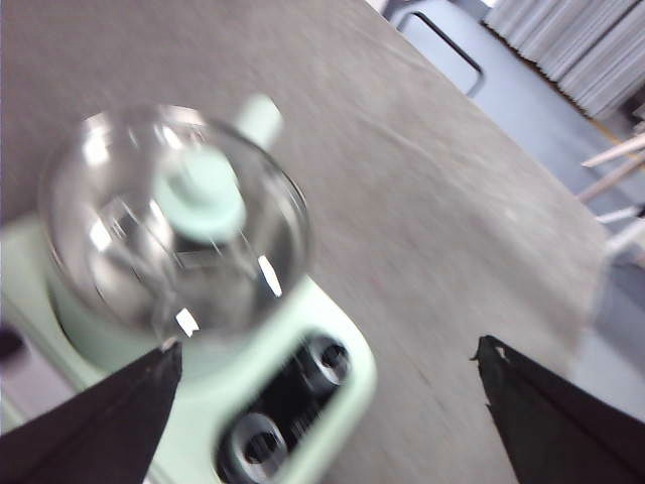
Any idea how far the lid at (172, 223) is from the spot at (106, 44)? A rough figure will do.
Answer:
0.37 metres
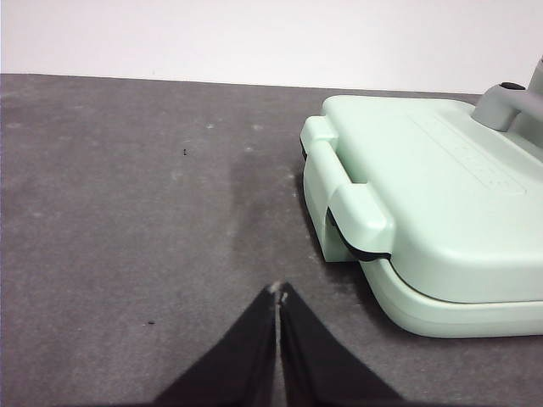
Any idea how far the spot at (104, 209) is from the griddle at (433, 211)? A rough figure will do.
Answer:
0.27 metres
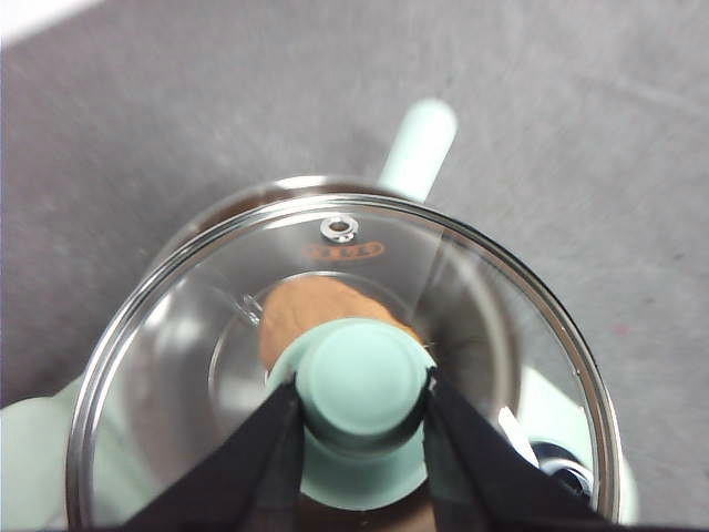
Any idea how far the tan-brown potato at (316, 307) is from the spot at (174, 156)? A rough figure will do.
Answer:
0.26 metres
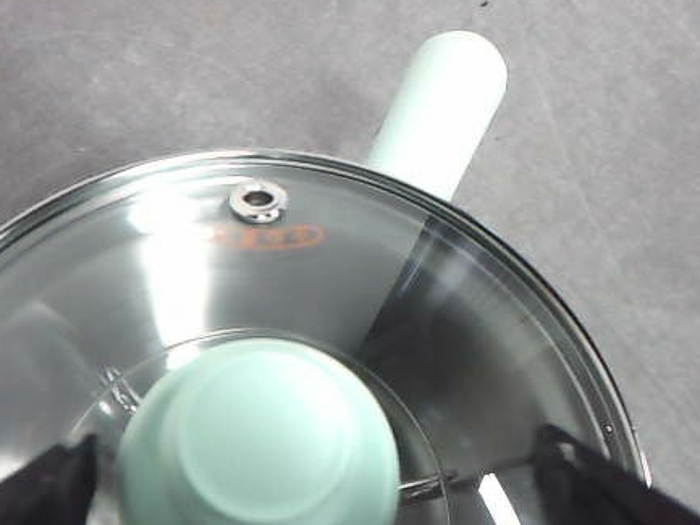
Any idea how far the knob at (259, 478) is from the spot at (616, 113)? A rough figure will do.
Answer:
0.34 metres
